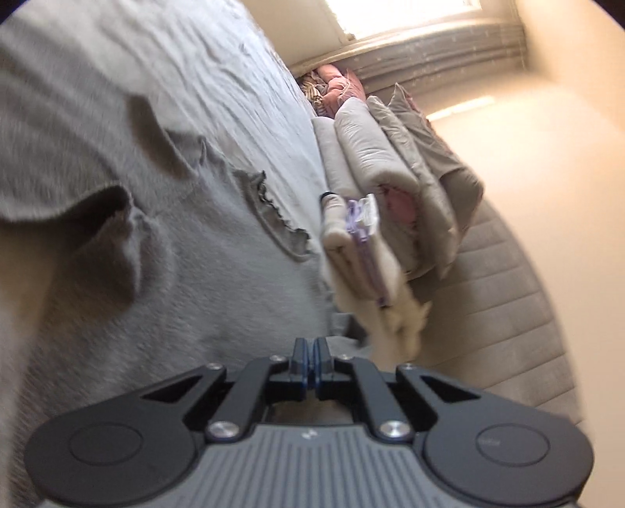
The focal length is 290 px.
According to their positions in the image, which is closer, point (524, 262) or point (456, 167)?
point (456, 167)

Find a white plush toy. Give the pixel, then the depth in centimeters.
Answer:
(402, 324), 89.6 centimeters

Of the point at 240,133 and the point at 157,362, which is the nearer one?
the point at 157,362

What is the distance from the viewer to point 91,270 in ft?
0.34

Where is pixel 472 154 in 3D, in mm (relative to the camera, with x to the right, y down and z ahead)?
(1072, -795, 1582)

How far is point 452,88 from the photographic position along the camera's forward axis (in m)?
2.04

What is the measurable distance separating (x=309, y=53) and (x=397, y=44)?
0.73m

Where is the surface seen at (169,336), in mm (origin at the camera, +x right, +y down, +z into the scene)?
(-73, 32, 138)

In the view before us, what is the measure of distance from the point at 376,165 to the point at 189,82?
0.62 m

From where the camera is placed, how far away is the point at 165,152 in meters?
0.18

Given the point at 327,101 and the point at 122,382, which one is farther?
the point at 327,101

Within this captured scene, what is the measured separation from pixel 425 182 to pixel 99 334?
2.886 ft

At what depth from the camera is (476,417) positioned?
0.202 feet

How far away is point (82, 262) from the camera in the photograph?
0.325 feet

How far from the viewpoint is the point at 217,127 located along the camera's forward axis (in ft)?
0.96

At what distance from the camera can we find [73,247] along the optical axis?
9.6cm

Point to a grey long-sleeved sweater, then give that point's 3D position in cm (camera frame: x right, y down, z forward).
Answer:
(176, 274), at (-7.8, -0.1, 16.0)

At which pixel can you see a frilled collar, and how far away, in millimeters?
(274,219), 338 millimeters

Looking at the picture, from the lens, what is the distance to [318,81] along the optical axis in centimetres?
180.1

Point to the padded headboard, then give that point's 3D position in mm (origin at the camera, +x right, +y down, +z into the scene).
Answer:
[500, 293], at (783, 74, 1007)

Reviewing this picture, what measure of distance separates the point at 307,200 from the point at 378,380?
0.49m
